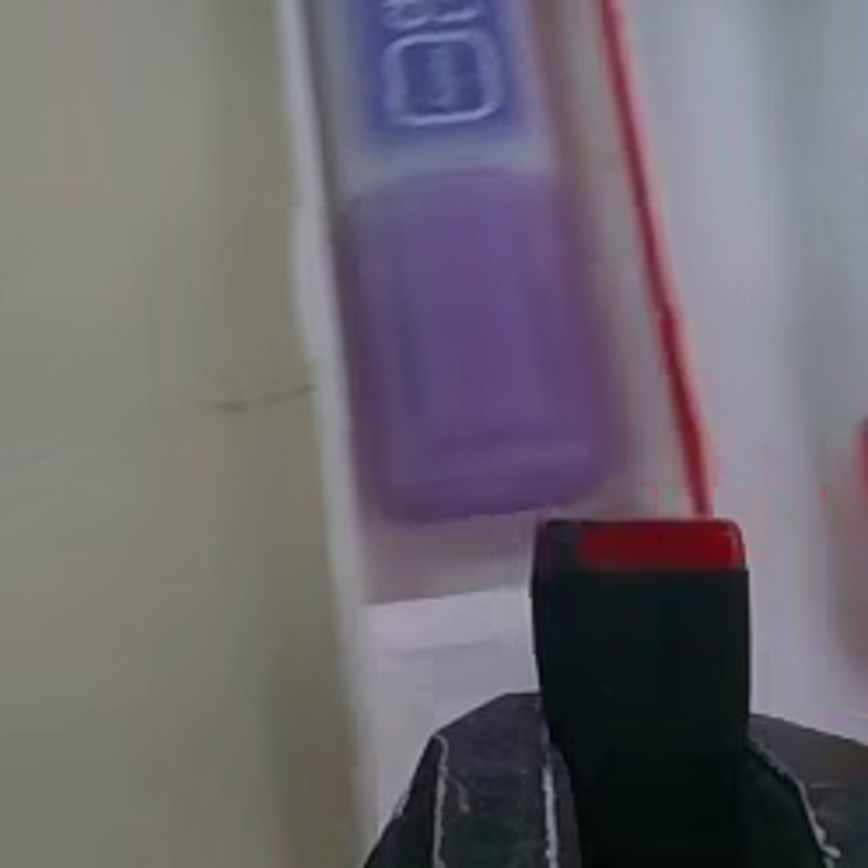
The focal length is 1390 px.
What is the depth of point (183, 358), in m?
0.158
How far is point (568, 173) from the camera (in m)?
0.160
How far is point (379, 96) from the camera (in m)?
0.153
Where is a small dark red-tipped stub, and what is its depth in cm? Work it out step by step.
Location: (642, 673)
Edges: (562, 749), (748, 741)
Span in pixels = sqrt((748 - 562)^2 + (749 - 741)^2) = 186 px
Physical span: about 1.2 cm
Depth = focal length * physical span / span in pixels = 1390 * 1.2 / 186 = 9.0 cm
